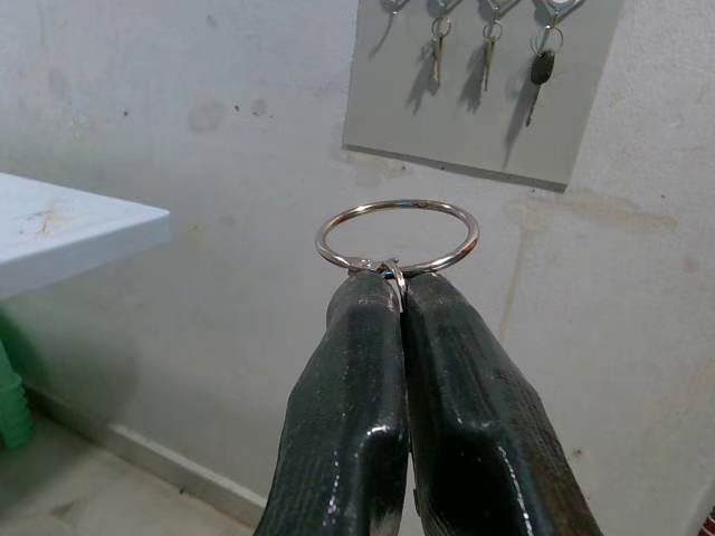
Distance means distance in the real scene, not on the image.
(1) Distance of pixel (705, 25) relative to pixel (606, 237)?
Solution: Roughly 23.0 cm.
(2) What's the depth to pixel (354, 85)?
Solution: Roughly 60.6 cm.
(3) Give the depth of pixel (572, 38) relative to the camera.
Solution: Roughly 48.7 cm.
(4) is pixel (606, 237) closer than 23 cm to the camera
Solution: No.
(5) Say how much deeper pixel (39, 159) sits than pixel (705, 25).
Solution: Roughly 47.6 cm.
